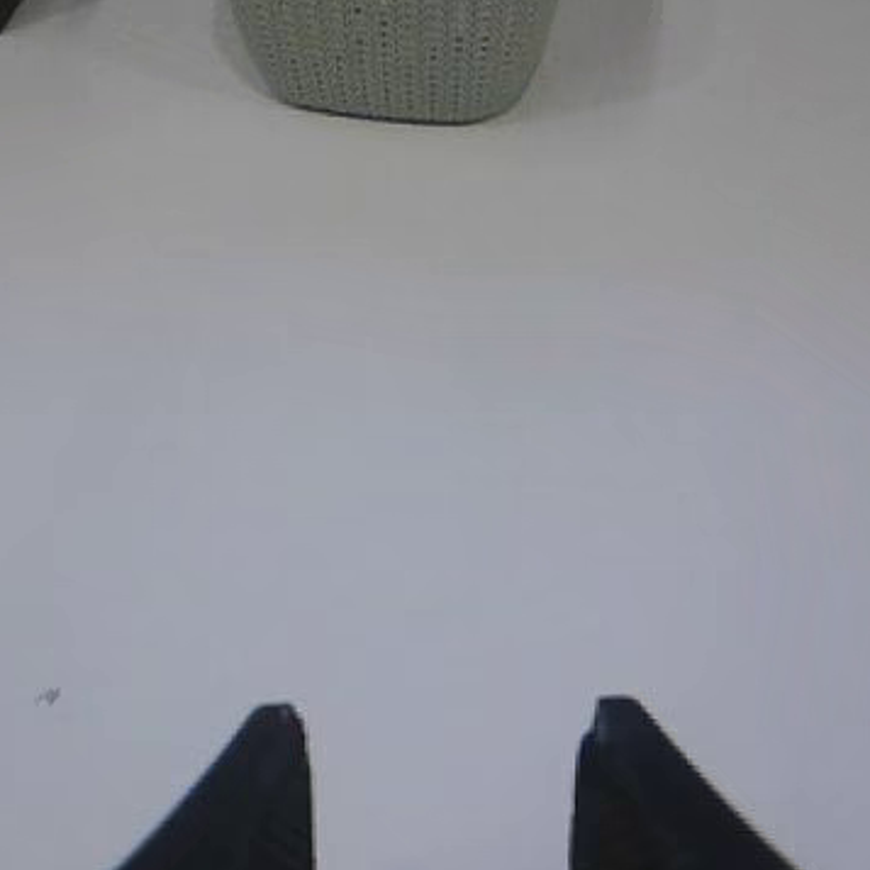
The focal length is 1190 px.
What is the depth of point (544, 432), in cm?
43.1
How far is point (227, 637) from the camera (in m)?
0.377
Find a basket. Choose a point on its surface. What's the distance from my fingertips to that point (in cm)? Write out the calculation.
Where the fingertips would meet: pixel (436, 734), depth: about 12.1 cm
Basket: pixel (398, 32), depth: about 50.0 cm
Ahead = object depth - fingertip depth = 50.0 - 12.1 = 37.9 cm
Right of the fingertips: about -2.0 cm
Down from the fingertips: about -21.3 cm
Distance = sqrt(ahead^2 + right^2 + down^2) = sqrt(37.9^2 + (-2.0)^2 + (-21.3)^2) = 43.5 cm
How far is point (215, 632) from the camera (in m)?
0.378
